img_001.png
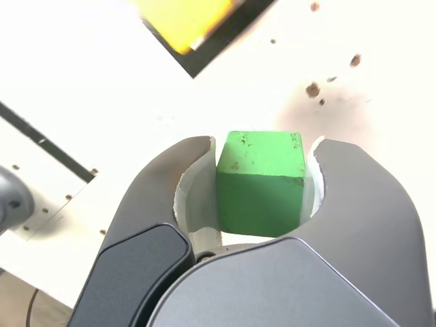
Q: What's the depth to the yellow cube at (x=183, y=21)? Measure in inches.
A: 5.8
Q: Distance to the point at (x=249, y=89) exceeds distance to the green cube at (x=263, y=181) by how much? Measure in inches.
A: 5.2
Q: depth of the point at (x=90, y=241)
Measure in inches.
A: 15.0
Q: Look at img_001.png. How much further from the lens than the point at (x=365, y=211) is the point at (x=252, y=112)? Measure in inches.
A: 7.3
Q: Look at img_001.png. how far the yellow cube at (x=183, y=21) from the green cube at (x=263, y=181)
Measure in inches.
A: 4.0
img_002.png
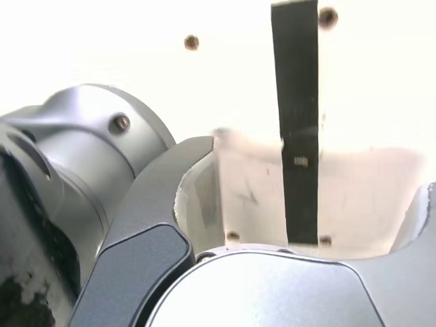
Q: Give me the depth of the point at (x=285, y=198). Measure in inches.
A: 6.7
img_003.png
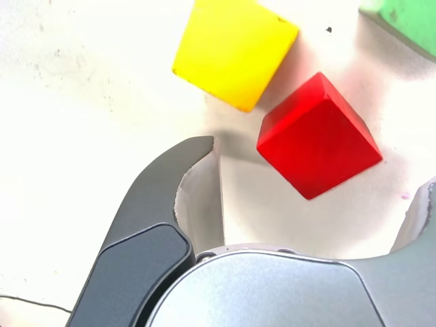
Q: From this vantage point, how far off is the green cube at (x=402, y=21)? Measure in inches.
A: 3.5
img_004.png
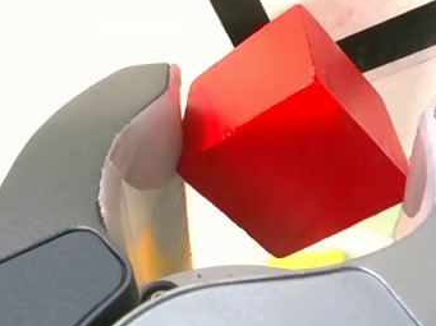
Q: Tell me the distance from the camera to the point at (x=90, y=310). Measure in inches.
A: 2.5
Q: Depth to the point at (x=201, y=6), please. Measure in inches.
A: 7.8
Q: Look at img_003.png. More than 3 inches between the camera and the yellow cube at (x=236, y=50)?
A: Yes
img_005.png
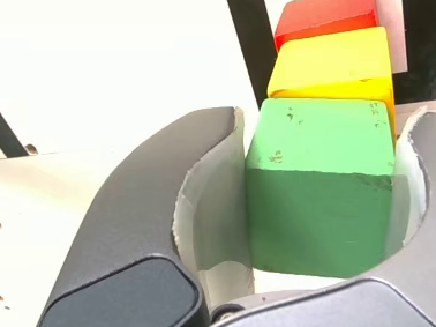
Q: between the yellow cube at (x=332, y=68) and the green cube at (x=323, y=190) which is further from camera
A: yellow cube
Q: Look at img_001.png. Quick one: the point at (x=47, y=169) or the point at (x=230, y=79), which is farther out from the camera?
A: point at (x=47, y=169)
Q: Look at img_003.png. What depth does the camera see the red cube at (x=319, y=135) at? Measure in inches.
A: 4.5
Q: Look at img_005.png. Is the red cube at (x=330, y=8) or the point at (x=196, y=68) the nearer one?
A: red cube at (x=330, y=8)
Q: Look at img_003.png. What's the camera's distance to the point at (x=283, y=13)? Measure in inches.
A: 5.1
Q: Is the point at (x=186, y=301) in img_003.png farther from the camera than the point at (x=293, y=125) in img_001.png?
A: No
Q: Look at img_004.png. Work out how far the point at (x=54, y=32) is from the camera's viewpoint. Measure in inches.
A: 8.2
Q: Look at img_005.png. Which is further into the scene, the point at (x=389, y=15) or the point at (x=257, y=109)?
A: point at (x=257, y=109)
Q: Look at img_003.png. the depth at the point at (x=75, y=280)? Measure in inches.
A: 13.5
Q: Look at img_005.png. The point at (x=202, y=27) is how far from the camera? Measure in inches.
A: 9.0
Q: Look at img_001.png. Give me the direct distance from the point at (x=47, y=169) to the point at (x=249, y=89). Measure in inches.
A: 10.2
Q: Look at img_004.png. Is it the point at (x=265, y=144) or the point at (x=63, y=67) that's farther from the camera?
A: point at (x=63, y=67)
